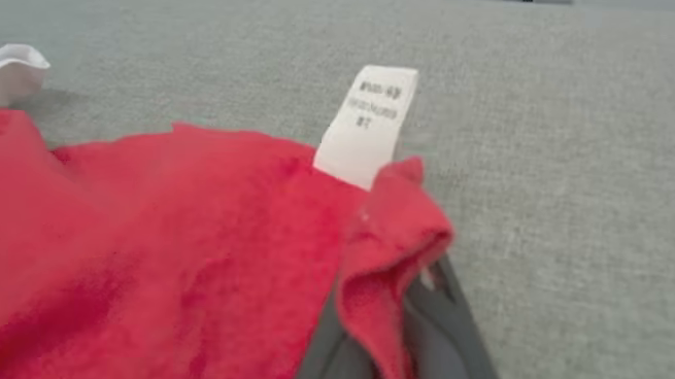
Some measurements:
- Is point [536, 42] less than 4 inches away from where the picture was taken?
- no
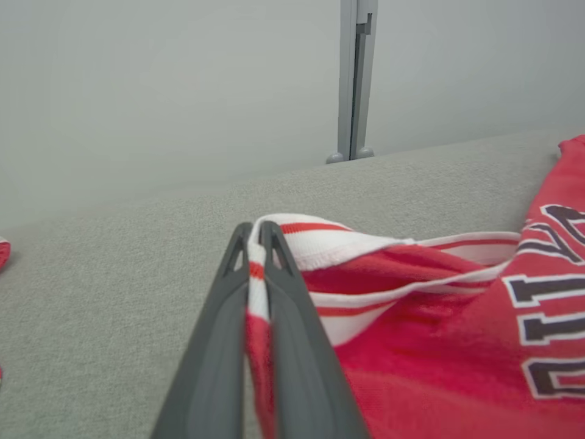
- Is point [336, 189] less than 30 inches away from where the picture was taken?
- yes
